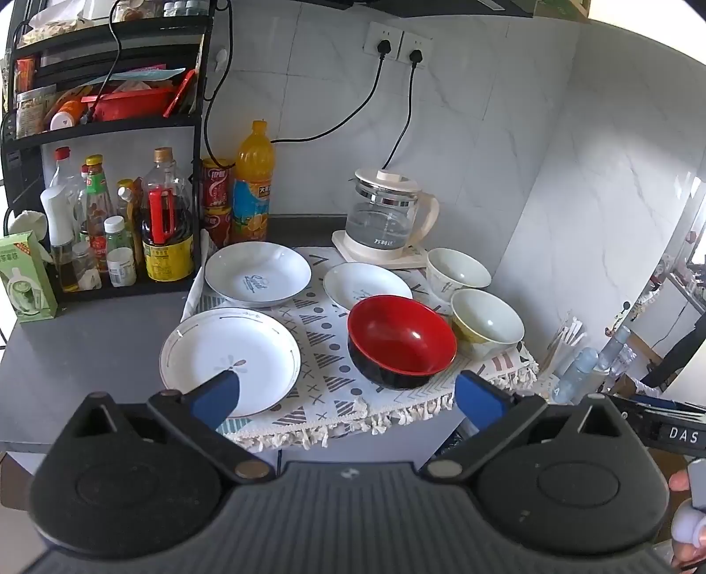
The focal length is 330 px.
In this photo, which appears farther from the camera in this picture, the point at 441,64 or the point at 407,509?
the point at 441,64

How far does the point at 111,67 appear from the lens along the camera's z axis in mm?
337

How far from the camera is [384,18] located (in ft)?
1.854

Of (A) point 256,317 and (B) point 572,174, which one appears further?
(B) point 572,174

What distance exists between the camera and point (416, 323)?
0.552 m

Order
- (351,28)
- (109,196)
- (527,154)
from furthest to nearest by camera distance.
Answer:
(527,154)
(351,28)
(109,196)

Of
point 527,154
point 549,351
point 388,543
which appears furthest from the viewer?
point 527,154

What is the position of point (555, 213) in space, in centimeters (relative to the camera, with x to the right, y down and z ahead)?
(79.3, -30.9, 104.7)

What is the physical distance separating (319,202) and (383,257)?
23.7cm

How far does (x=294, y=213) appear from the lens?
2.708ft

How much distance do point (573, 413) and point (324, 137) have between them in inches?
30.60

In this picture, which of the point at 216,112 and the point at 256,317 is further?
the point at 216,112

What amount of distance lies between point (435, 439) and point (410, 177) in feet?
2.275

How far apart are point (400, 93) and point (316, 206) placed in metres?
0.374

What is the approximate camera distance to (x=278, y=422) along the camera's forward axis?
41.3 centimetres

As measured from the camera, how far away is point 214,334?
497 mm

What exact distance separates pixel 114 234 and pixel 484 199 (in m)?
1.110

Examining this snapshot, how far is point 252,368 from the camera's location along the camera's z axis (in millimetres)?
468

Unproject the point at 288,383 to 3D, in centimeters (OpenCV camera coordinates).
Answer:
(-8.6, 12.9, 45.1)

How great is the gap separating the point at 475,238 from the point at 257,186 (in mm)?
856

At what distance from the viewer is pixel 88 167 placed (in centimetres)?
42.4

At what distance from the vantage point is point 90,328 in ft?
1.468

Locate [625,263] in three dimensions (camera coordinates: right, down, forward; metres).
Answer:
(0.924, -0.101, 0.802)
